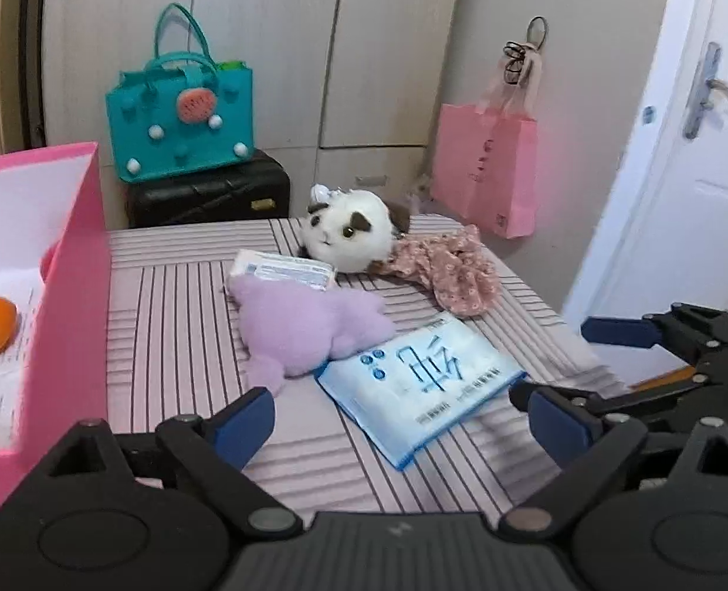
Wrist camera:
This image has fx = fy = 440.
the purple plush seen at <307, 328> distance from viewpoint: 0.273 metres
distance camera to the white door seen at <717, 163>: 0.746 metres
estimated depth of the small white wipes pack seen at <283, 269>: 0.339 metres
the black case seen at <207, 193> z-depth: 0.823 metres
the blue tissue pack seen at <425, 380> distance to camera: 0.272 metres
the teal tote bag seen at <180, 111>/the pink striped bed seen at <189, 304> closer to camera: the pink striped bed
